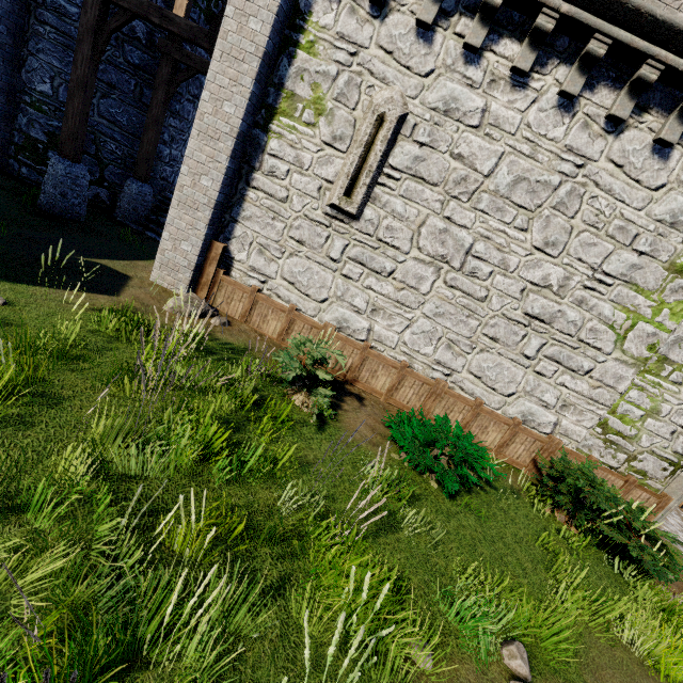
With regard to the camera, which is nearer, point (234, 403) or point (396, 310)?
point (234, 403)

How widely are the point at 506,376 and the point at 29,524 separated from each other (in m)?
8.35

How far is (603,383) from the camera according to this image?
25.5 feet

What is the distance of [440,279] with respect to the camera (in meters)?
7.69

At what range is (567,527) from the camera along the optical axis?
690 cm

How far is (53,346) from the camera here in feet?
14.5

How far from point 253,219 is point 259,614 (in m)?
7.32

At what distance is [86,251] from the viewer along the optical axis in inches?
316

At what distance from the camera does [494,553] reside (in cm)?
531

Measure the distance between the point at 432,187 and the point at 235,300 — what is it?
17.0 feet

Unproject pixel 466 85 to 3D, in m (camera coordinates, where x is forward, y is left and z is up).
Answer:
(6.66, -2.44, 4.98)

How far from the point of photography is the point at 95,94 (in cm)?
1041

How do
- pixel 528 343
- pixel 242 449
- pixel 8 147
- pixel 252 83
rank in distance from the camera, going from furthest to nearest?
pixel 8 147 → pixel 528 343 → pixel 252 83 → pixel 242 449

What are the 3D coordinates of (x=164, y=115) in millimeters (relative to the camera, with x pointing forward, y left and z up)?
(10914, 5645, 7214)

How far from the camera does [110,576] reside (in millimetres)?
2693

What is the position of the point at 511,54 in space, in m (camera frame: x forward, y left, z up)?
(6.43, -3.20, 5.39)

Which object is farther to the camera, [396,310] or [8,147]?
[8,147]

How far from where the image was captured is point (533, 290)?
7.47m

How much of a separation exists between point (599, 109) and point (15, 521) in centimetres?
1021

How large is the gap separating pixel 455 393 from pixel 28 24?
15.2 m

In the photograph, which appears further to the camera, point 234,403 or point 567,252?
point 567,252

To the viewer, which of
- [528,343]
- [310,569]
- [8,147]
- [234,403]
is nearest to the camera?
[310,569]

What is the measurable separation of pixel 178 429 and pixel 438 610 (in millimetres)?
3684
